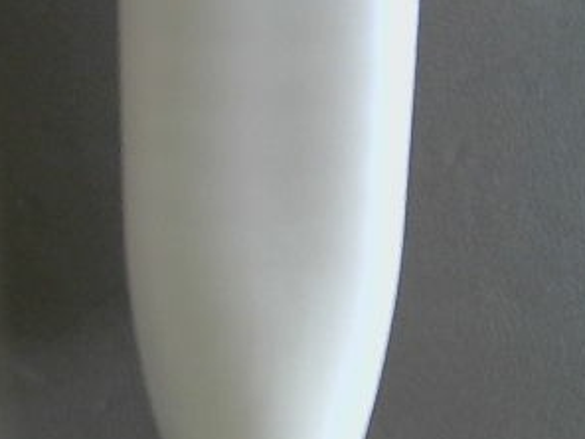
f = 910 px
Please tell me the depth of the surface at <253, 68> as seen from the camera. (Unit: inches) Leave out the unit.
5.9

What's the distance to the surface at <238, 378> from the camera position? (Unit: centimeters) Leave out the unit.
14.9

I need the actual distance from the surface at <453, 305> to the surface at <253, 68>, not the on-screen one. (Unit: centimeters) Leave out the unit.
7.9

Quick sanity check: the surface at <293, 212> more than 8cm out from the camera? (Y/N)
Y

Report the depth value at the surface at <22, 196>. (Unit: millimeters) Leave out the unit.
187

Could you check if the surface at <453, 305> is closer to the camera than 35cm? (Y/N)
Y

